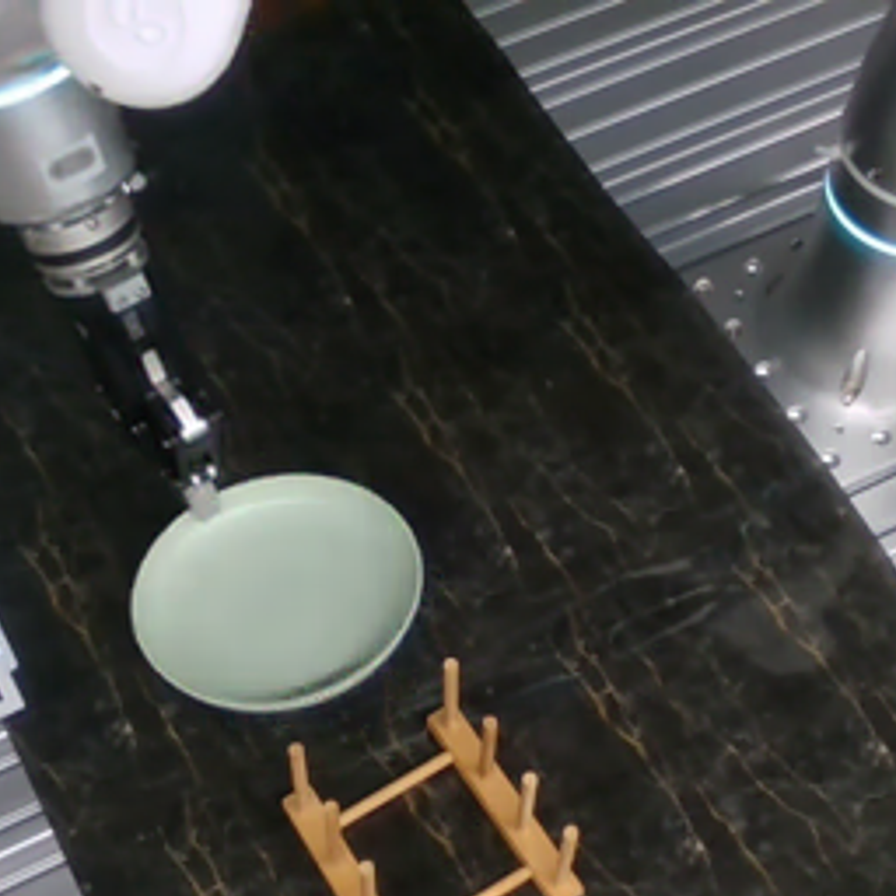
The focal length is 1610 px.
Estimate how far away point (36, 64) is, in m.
0.886
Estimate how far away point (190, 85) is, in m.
0.790
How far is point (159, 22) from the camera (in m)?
0.766
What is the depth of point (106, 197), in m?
0.944
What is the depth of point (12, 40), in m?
0.873
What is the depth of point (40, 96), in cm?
89.8
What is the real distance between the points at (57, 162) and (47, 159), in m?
0.006
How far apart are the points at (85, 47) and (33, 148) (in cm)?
15.3
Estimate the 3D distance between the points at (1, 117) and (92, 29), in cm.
16.2
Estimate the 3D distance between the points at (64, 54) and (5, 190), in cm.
17.0
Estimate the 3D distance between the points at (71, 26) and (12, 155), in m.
0.164
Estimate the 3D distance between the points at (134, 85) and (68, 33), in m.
0.038
